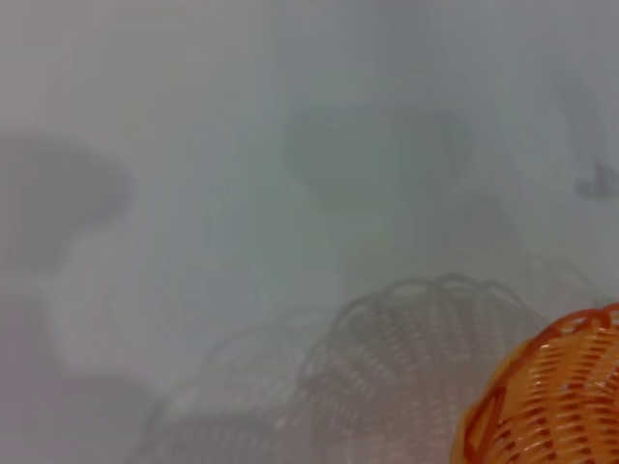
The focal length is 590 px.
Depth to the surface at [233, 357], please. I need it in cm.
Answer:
about 23.4 cm
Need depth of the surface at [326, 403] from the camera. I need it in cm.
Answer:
about 24.9 cm
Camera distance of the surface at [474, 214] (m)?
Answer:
about 0.321 m
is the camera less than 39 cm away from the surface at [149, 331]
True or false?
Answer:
true
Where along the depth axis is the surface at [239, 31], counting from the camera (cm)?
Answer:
about 27.5 cm
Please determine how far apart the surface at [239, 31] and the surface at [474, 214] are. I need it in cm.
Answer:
about 15.5 cm
